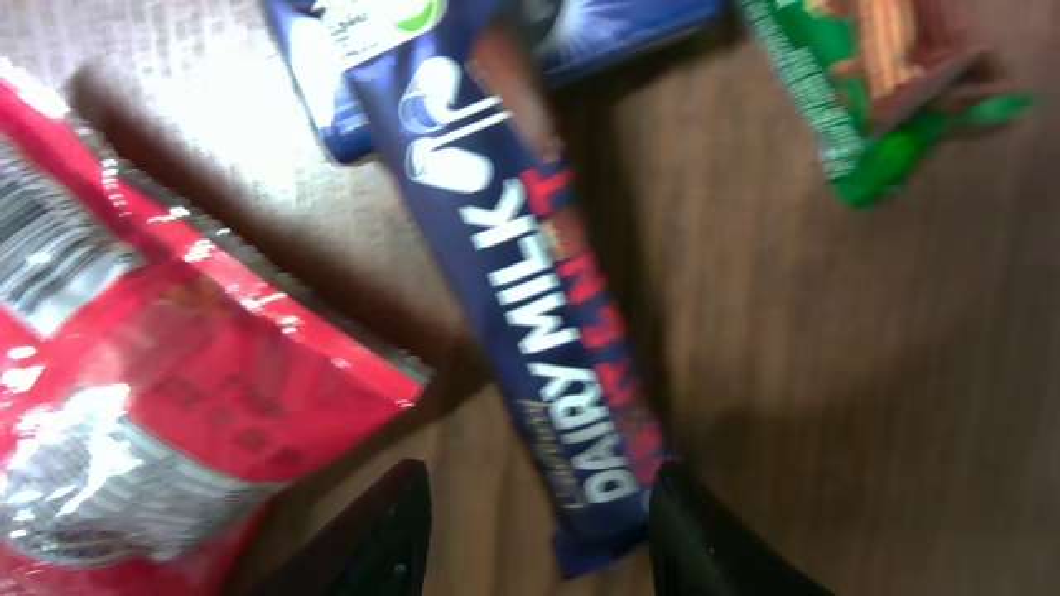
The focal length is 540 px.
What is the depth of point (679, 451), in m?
0.136
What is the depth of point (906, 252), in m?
0.122
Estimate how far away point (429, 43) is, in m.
0.081
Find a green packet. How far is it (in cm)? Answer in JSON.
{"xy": [881, 63], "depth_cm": 9.5}
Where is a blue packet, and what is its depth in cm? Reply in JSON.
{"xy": [443, 72], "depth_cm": 8.3}
